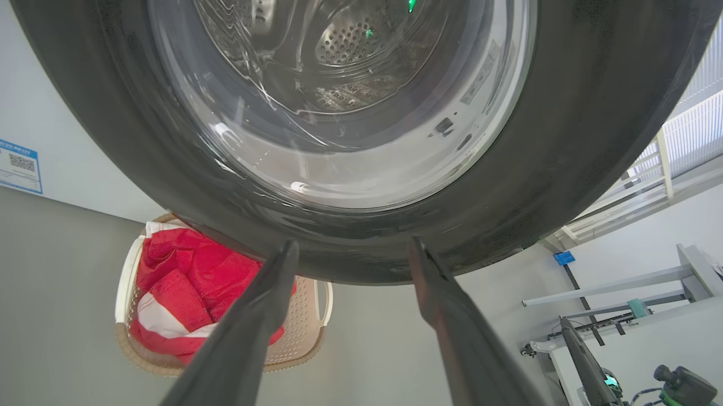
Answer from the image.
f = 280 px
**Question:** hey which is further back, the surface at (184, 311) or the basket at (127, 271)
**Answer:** surface at (184, 311)

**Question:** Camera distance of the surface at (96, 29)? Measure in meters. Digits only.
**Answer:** 0.188

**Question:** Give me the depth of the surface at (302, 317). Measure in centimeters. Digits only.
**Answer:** 47.4

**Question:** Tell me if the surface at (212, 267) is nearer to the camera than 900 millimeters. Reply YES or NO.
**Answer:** YES

